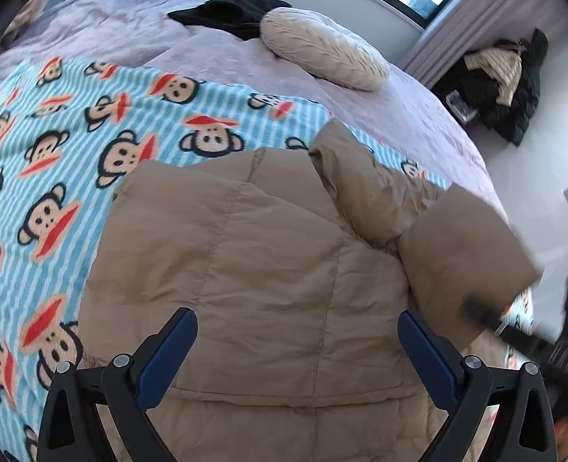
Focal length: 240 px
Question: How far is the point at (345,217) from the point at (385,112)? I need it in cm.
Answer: 41.3 cm.

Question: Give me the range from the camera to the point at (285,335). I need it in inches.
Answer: 6.2 in.

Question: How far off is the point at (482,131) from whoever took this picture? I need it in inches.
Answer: 50.9 in.

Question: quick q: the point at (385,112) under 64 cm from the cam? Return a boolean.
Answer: True

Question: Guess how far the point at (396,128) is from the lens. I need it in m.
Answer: 0.468 m.

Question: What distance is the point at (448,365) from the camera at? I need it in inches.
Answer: 2.2 in.

